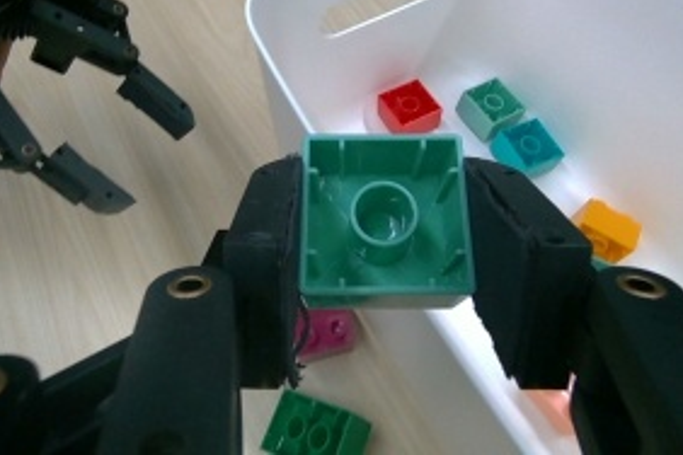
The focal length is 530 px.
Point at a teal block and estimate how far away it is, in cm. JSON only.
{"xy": [526, 146], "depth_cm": 33.8}
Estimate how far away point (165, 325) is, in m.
0.062
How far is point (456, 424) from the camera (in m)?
0.230
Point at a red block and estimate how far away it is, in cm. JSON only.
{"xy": [410, 105], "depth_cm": 35.1}
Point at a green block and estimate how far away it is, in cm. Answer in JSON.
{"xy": [492, 105], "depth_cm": 35.4}
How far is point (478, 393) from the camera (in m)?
0.155
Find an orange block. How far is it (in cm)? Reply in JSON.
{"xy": [606, 226], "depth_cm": 29.4}
